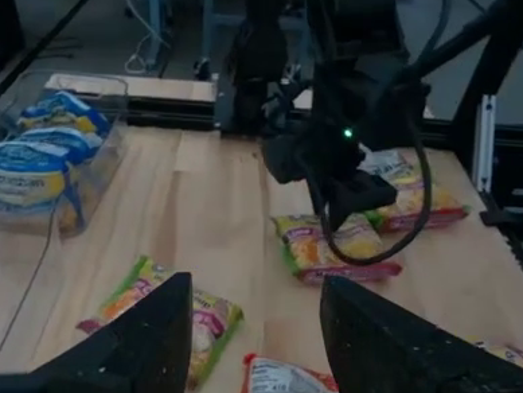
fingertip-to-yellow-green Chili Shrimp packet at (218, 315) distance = 34 cm
